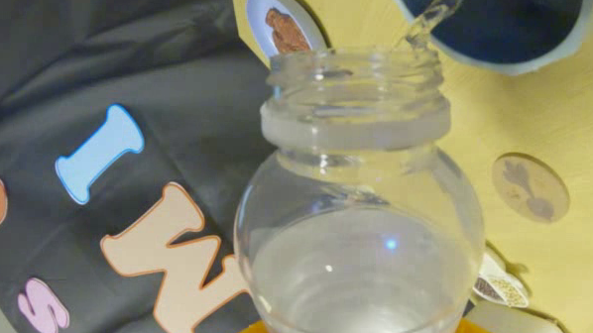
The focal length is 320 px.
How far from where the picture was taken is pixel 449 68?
0.255 metres

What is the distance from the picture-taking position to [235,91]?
2.535ft

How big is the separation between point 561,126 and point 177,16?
95.2 centimetres

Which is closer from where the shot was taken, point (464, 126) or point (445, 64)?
point (445, 64)

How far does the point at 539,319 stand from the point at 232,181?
67.5 cm

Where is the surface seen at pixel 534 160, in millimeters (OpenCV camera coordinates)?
(200, -10, 222)

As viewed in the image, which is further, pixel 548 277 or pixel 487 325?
pixel 487 325

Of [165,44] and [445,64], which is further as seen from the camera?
[165,44]

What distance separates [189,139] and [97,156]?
27.8 centimetres

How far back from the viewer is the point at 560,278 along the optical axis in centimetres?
28.0

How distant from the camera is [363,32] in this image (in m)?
0.330

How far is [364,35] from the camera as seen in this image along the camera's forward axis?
13.11 inches

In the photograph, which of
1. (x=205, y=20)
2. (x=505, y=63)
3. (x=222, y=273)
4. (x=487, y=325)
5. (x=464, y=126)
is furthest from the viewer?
(x=205, y=20)

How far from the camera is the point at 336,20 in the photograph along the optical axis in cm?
35.3

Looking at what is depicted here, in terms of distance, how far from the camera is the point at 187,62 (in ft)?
2.567

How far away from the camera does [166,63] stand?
2.568ft

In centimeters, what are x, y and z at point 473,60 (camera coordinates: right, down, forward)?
(6.7, -5.0, 10.9)

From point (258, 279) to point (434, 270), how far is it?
0.043 metres

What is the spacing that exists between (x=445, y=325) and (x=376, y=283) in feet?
0.091

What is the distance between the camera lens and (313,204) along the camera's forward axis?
70 millimetres

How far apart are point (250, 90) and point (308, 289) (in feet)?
2.479

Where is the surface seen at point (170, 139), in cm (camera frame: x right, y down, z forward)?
(-31.2, -7.9, 75.3)

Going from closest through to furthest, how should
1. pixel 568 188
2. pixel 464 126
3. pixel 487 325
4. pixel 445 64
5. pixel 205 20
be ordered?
pixel 568 188
pixel 445 64
pixel 464 126
pixel 487 325
pixel 205 20
